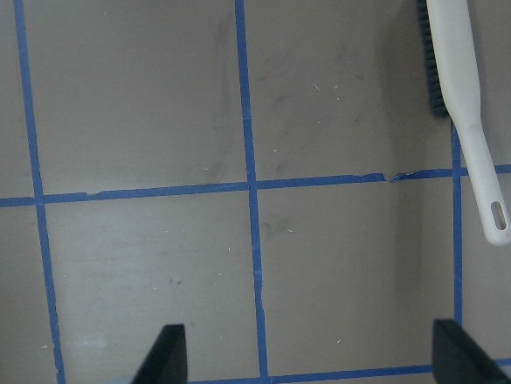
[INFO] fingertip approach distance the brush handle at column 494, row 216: 24 centimetres
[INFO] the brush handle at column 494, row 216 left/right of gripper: right
